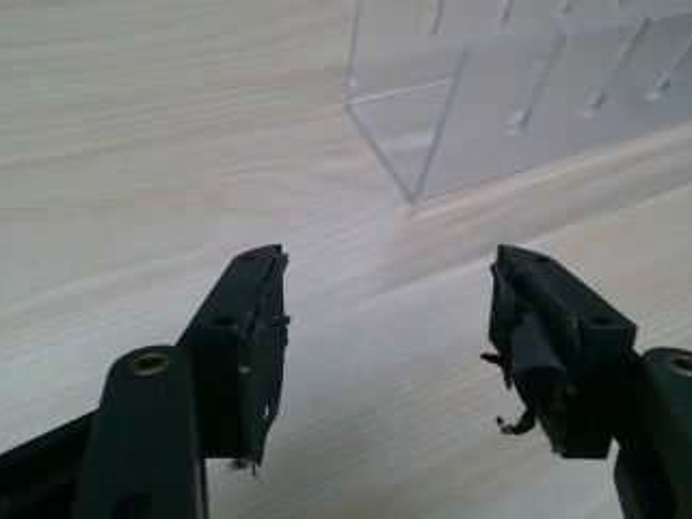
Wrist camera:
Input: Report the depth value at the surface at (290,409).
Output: I'd say 5.4 inches.
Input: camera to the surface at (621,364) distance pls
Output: It's 2.8 inches away.
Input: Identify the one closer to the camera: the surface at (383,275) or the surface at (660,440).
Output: the surface at (660,440)
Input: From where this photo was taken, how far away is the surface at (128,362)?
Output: That's 2.7 inches.
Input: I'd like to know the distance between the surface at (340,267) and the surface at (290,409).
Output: Around 2.1 inches.
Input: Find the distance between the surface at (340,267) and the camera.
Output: Looks like 6.6 inches.
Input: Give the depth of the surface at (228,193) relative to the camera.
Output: 7.1 inches from the camera.
